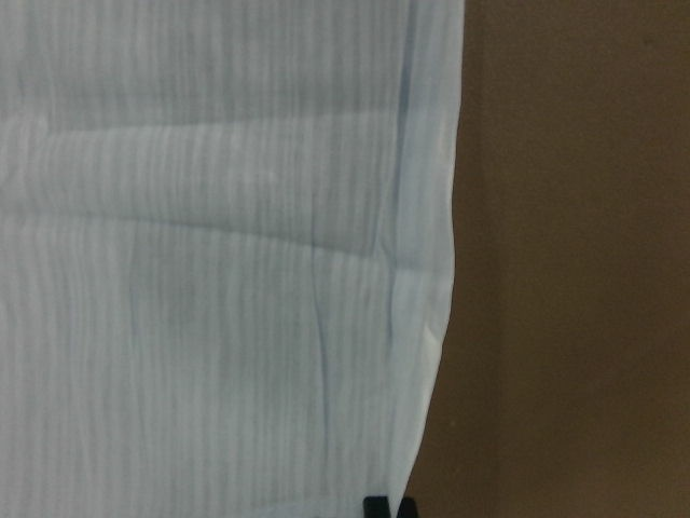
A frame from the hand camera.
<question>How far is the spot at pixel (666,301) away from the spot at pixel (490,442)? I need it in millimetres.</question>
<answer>around 69 mm</answer>
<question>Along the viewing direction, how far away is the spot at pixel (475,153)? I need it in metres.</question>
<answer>around 0.150 m</answer>
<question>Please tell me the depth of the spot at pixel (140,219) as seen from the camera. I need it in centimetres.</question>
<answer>around 15.7 cm</answer>
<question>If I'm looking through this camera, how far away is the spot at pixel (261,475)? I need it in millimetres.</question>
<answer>around 166 mm</answer>
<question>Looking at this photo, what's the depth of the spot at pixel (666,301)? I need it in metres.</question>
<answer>around 0.151 m</answer>
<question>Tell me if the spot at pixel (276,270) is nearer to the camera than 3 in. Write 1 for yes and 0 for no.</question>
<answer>0</answer>
